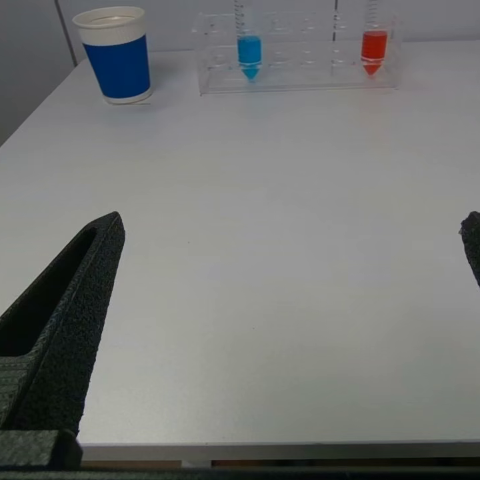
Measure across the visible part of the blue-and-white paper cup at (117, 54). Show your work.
Physical span ≈ 6.5 cm
Edge pixels: (88, 57), (146, 52)
Apparent span = √((146 - 88)² + (57 - 52)²) = 58 px
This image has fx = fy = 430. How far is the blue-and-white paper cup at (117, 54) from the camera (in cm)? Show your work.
Depth = focal length × physical span / apparent span = 430 × 6.5 / 58 = 48.2 cm
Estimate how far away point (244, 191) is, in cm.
37.3
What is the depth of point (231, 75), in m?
0.541
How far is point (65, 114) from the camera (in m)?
0.512
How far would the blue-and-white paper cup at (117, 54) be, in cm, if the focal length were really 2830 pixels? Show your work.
Depth = focal length × physical span / apparent span = 2830 × 6.5 / 58 = 317.2 cm
